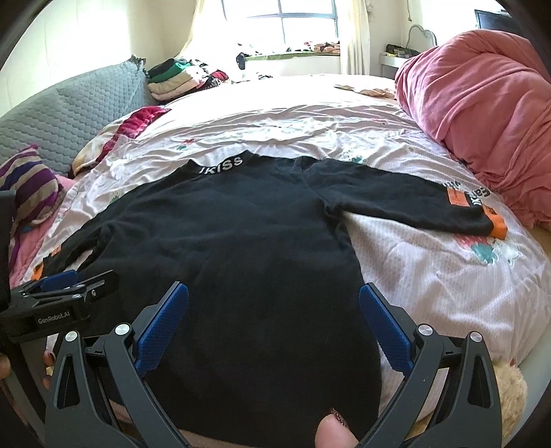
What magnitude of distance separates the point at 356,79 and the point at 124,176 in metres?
1.515

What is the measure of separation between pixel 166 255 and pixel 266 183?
0.199 m

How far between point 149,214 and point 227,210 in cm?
16.1

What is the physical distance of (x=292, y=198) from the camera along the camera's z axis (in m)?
0.309

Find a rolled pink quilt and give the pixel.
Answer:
(482, 103)

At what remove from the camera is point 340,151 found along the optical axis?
396mm

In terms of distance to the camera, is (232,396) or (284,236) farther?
(284,236)

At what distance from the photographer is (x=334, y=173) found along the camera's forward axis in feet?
1.095

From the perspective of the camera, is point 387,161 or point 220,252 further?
point 387,161

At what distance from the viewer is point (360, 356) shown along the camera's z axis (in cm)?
14.2

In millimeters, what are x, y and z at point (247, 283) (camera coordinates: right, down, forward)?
(-28, 60, 217)

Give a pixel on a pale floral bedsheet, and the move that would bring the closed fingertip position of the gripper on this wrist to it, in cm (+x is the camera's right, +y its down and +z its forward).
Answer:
[448, 275], offset (19.1, 1.8, 4.0)

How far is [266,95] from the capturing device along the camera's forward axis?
35.36 inches

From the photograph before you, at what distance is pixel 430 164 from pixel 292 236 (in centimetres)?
34.0

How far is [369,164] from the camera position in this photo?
357 millimetres

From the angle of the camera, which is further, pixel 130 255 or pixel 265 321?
pixel 130 255

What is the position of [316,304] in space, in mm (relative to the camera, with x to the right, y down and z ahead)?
(40, 73, 187)

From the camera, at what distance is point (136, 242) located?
28.6cm

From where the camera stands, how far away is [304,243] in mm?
244
